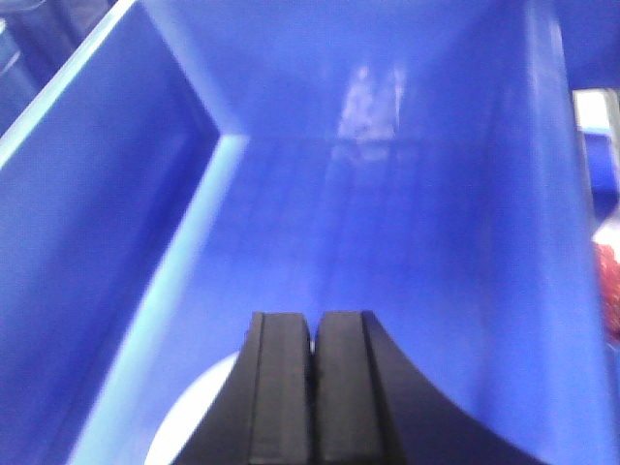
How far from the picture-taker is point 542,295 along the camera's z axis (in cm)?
22.7

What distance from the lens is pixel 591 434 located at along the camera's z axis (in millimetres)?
179

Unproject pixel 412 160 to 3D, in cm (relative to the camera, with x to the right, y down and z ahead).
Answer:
(10.3, -5.7, 48.2)

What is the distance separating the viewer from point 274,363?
0.093 meters

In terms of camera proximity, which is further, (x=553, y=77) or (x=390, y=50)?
(x=390, y=50)

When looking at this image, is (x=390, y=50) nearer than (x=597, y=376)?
No

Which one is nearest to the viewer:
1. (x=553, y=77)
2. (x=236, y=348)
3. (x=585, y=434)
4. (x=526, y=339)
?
(x=585, y=434)

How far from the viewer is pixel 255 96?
486 millimetres

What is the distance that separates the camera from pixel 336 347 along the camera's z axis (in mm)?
101

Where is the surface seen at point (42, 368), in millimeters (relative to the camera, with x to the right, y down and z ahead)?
(-195, 111, 353)

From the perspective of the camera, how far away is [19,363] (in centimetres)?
33.5

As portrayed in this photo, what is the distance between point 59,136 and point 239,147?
0.220m

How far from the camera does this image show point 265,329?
0.342 feet

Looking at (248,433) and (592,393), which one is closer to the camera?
(248,433)

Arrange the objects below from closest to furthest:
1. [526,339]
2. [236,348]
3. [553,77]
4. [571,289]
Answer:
[571,289] < [526,339] < [553,77] < [236,348]

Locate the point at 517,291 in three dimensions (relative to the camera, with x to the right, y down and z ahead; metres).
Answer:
(0.122, 0.044, 0.283)

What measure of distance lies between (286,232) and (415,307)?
0.470 feet

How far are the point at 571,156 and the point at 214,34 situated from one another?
0.320 m

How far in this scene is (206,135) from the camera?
1.795ft

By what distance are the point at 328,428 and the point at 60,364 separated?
35.5 cm

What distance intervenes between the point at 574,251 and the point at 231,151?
39.9 centimetres

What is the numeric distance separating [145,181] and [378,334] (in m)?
0.395

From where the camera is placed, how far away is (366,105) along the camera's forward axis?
46.0 cm
